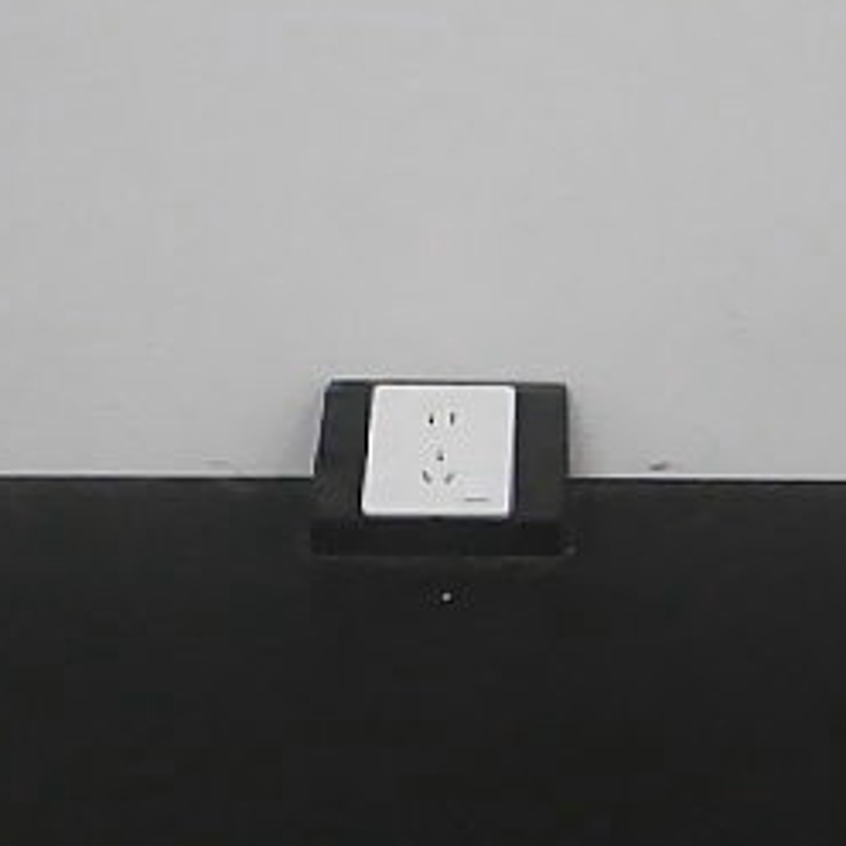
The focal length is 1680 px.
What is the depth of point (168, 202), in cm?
97.1
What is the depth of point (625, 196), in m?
0.978
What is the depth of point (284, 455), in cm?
104.5
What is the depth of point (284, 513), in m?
1.024
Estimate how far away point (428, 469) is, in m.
0.971
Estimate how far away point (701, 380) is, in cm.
102.2
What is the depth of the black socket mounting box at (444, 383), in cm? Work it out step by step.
Endpoints: (325, 383), (564, 383)
Real span ≈ 14.5 cm
Span in the image = 564 − 325 = 239 px
Depth = focal length × real span / span in the image = 1680 × 14.5 / 239 = 101.9 cm
